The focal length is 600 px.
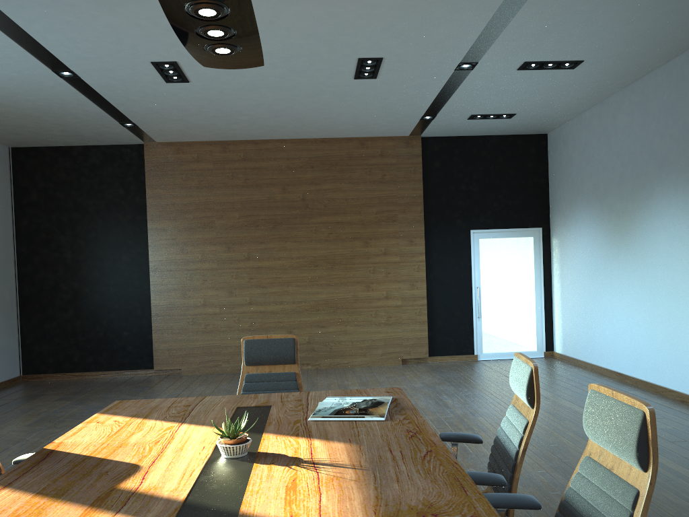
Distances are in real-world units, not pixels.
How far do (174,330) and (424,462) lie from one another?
25.6ft

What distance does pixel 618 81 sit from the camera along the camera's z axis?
7.18m

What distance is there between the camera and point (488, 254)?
9889mm

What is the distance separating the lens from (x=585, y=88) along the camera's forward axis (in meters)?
7.40

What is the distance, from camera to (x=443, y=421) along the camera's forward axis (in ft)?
19.8

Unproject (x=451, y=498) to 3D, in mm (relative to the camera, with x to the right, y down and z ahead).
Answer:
(348, 689, 1934)

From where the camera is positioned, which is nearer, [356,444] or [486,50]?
[356,444]

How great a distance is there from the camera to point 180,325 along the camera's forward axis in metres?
9.52

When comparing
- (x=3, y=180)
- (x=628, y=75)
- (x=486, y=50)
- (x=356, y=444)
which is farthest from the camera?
(x=3, y=180)

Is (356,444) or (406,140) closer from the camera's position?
(356,444)

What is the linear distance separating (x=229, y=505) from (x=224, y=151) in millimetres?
8224

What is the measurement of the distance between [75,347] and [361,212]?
16.6 feet

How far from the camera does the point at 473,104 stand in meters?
7.92

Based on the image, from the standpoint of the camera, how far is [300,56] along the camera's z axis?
5965 millimetres

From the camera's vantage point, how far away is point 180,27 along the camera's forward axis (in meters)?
2.36

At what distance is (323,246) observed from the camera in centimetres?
961

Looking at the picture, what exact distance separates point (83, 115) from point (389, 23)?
14.9 feet

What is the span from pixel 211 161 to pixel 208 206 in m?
0.72

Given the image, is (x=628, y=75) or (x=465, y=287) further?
(x=465, y=287)

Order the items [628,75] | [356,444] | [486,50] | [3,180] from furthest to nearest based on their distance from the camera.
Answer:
[3,180]
[628,75]
[486,50]
[356,444]

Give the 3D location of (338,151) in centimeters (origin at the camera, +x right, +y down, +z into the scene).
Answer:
(-9, -217, 960)

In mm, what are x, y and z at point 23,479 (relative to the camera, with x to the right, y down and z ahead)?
(-1225, 739, 2277)

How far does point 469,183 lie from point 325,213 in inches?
96.1
